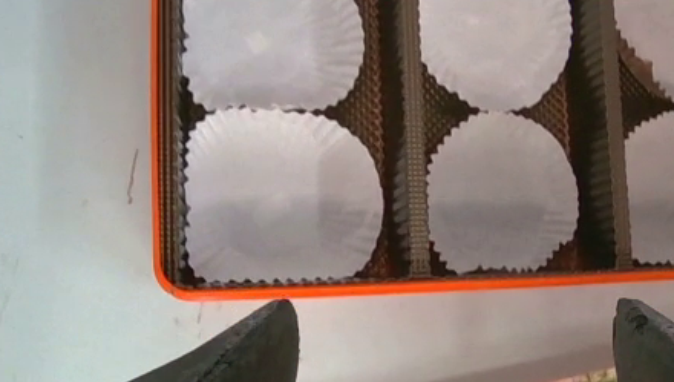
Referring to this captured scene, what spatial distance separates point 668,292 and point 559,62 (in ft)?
0.482

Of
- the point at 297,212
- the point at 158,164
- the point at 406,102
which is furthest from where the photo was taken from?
the point at 297,212

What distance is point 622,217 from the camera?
304 millimetres

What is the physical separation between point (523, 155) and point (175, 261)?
0.174 m

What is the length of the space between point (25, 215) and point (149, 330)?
7.2 centimetres

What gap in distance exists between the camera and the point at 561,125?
0.347 metres

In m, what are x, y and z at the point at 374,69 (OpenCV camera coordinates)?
(0.020, -0.061, 0.338)

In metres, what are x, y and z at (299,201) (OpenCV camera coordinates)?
(-0.016, 0.005, 0.322)

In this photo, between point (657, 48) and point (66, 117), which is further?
point (657, 48)

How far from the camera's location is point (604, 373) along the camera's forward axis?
327 millimetres

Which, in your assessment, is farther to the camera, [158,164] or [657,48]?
[657,48]

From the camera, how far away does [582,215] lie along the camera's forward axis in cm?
33.0

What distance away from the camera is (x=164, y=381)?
0.102 m

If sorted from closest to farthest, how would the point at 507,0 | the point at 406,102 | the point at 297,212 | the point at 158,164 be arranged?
the point at 158,164
the point at 406,102
the point at 297,212
the point at 507,0

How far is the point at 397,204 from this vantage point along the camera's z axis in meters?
0.310

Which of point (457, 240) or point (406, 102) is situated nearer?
point (406, 102)

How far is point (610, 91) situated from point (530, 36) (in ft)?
0.188

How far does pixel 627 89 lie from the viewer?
13.66 inches

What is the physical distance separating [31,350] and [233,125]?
0.130 metres

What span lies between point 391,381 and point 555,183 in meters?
0.131

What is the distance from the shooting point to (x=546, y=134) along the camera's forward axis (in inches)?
13.16

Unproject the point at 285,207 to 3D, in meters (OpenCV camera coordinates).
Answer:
(-0.023, 0.008, 0.322)

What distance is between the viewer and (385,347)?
1.070 feet
